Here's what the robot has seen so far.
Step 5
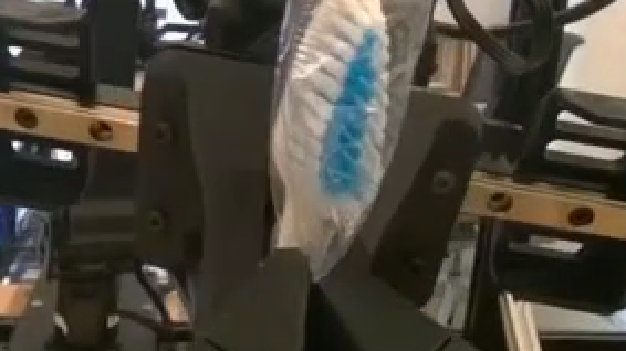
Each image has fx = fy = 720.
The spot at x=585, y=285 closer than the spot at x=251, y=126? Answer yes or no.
no
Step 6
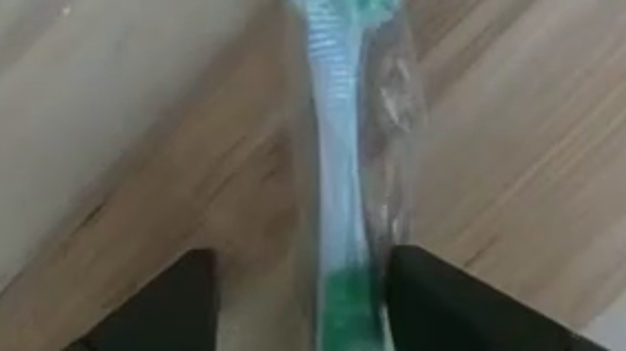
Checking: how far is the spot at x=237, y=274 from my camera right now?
0.112 m or so.
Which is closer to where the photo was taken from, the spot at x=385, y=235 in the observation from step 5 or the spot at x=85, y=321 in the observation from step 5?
Closer: the spot at x=385, y=235 in the observation from step 5
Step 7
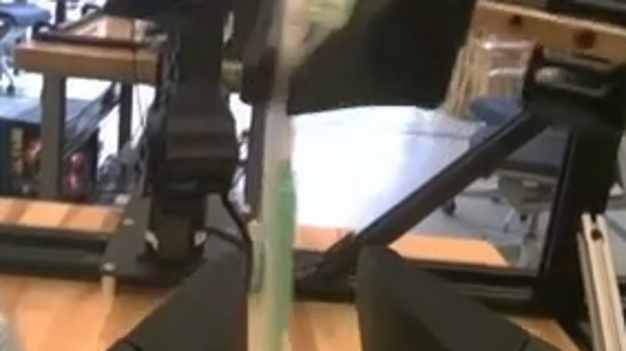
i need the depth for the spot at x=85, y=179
The depth is 2.469 m.
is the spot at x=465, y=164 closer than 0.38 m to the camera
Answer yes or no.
no
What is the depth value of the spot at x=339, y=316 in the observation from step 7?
0.656 m from the camera.
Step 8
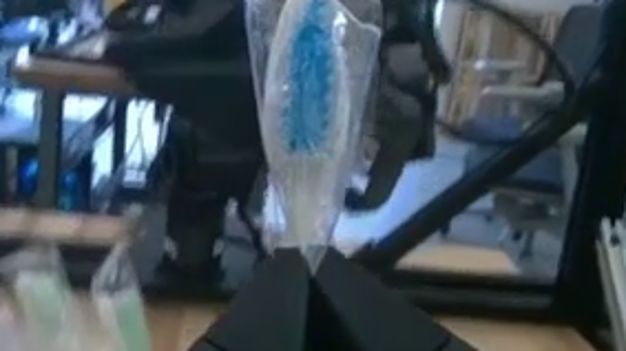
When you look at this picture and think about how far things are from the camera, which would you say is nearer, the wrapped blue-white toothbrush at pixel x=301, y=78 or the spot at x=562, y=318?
The wrapped blue-white toothbrush at pixel x=301, y=78 is closer.
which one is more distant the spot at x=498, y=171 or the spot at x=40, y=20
The spot at x=40, y=20 is further away.
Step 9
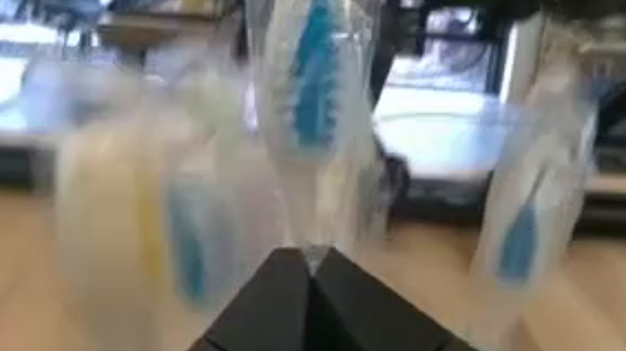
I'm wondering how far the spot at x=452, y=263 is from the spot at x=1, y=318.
Roughly 0.309 m.
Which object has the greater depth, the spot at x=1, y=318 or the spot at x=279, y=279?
Looks like the spot at x=1, y=318.
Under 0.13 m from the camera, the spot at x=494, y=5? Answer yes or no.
no
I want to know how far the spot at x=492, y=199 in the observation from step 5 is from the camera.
I'd say 0.188 m.
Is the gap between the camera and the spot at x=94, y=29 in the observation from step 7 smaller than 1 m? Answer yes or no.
no
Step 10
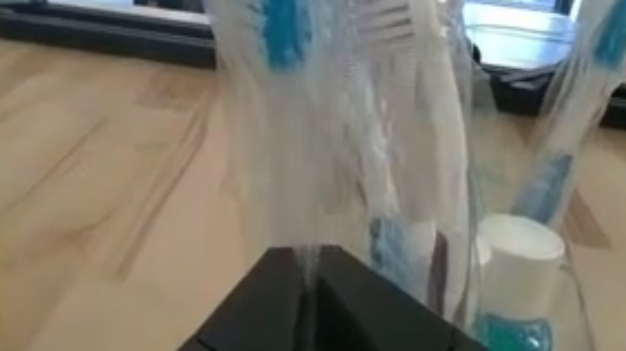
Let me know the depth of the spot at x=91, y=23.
Depth: 0.630 m.
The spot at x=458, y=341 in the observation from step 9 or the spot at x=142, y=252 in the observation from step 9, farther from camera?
Farther: the spot at x=142, y=252 in the observation from step 9
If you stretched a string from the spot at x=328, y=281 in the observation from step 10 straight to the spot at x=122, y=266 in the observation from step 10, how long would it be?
They're about 0.252 m apart.
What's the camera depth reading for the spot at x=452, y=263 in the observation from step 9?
0.532 m, roughly.
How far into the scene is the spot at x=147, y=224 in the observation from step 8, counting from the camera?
0.733 m or so.
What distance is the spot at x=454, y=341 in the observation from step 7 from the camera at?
Maybe 0.076 m.
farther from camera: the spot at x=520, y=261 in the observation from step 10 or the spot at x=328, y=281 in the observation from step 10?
The spot at x=520, y=261 in the observation from step 10 is the more distant one.
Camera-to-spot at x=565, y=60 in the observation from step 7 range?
It's roughly 0.235 m from the lens.
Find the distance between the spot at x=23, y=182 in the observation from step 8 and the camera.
2.367 m or so.
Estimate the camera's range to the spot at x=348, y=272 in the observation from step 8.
That's 0.096 m.
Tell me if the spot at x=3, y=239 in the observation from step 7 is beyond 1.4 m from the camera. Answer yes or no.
no
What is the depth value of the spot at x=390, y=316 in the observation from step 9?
Somewhere near 0.082 m.
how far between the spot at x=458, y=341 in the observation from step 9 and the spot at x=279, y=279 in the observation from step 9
Best guess: 0.025 m.
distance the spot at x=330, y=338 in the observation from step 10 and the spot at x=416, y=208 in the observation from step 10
Just about 0.045 m.
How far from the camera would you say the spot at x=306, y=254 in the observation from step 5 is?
0.105 m from the camera.
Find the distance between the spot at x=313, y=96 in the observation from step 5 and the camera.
Its depth is about 0.106 m.
